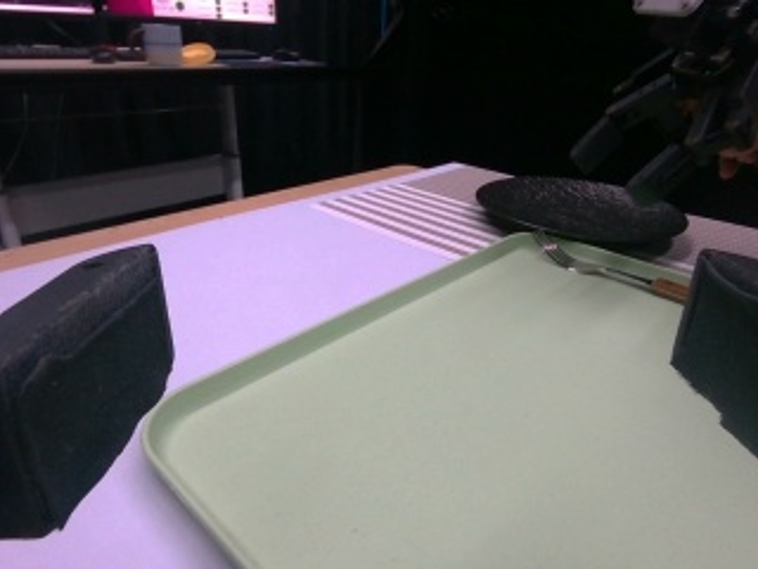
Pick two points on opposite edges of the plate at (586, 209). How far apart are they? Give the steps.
Physical size ≈ 20.2 cm
Edges: (477, 193), (685, 227)
Apparent size = √((685 − 477)² + (227 − 193)²) = 211 px
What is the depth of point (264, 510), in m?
0.205
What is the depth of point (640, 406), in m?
0.274
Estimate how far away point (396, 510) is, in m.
0.207
